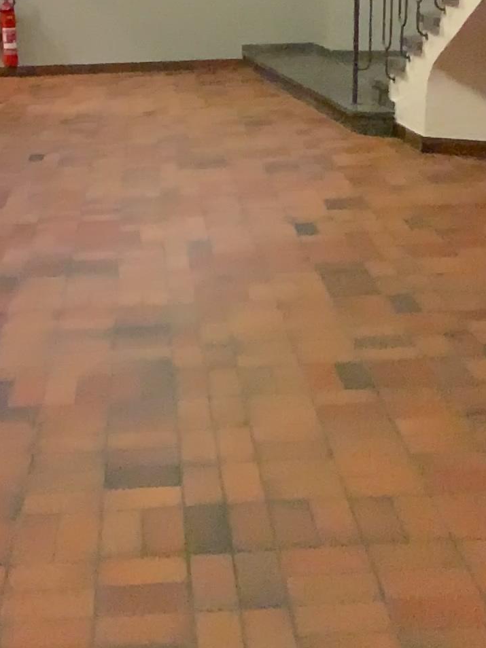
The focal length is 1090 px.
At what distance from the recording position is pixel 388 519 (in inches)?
104

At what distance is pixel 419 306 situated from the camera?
3.99 metres

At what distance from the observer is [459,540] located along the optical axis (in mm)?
2562

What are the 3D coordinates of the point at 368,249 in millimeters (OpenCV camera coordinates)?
(531, -316, 4641)

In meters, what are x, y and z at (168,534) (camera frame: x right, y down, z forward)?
(-0.17, 0.49, 2.60)

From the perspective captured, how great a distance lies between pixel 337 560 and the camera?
2.49 m

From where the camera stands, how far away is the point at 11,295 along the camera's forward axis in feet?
13.7

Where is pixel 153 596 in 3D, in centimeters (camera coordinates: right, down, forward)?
(-19, 57, 238)

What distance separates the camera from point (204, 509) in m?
2.71

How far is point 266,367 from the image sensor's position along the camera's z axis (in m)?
3.52

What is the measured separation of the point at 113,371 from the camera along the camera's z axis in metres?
3.49

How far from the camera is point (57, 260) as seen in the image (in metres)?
4.61
